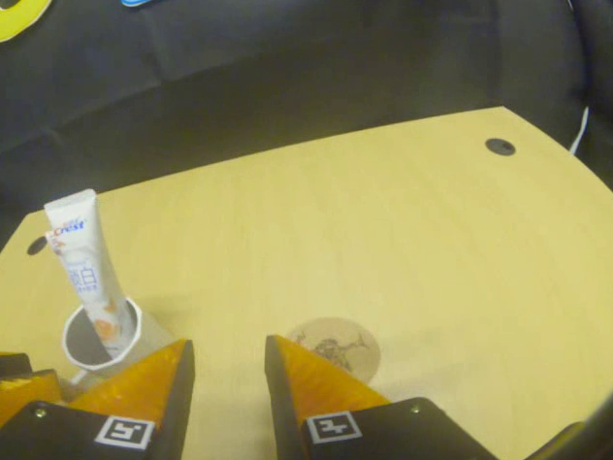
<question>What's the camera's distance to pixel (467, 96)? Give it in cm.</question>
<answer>roughly 51.7 cm</answer>
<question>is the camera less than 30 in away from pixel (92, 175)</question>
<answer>yes</answer>
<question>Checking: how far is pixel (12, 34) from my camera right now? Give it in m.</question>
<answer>roughly 0.281 m</answer>
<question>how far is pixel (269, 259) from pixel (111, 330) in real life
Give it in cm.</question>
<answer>roughly 20.8 cm</answer>
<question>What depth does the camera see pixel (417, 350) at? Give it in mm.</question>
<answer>roughly 249 mm</answer>
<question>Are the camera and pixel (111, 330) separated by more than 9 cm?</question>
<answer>yes</answer>
